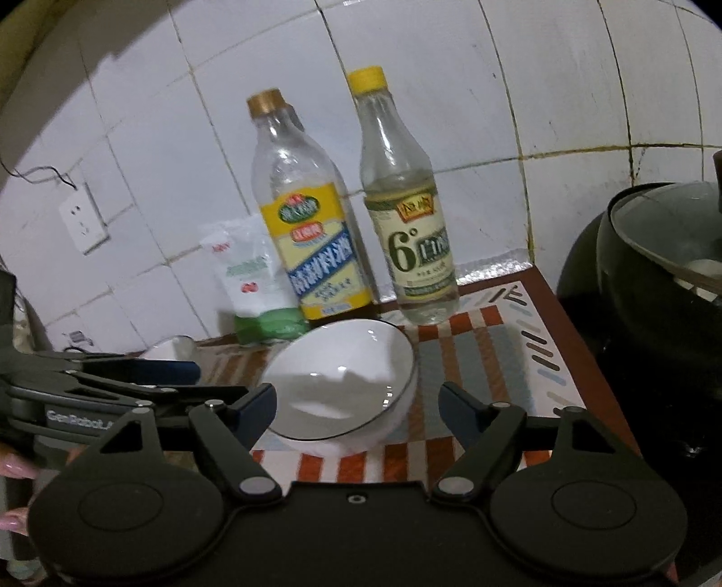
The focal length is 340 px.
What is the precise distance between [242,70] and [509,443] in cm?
37.1

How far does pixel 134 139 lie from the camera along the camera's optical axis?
0.303 metres

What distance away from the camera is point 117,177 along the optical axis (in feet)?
1.089

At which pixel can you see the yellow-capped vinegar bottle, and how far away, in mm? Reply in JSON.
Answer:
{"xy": [405, 216], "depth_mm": 272}

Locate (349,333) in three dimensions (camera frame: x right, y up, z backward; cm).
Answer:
(-0.6, -1.6, -27.2)

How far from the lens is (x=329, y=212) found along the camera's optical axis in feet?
0.951

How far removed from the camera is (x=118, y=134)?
0.298 metres

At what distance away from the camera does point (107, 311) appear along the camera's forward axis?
0.467 m

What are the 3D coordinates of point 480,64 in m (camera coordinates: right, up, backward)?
(0.118, 0.238, -0.242)

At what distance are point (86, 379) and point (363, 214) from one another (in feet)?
0.944

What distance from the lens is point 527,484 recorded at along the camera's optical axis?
5.2 centimetres

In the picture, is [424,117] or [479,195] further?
[479,195]

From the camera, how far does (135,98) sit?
0.273m

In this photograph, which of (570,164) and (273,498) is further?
(570,164)

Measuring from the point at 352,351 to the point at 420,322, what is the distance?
0.094 meters

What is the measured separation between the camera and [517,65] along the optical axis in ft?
0.769

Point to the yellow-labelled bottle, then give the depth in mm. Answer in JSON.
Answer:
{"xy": [311, 239], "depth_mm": 300}

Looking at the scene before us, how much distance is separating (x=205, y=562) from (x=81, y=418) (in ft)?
0.331

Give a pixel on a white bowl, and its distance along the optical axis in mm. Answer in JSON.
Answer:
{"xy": [343, 383], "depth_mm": 286}
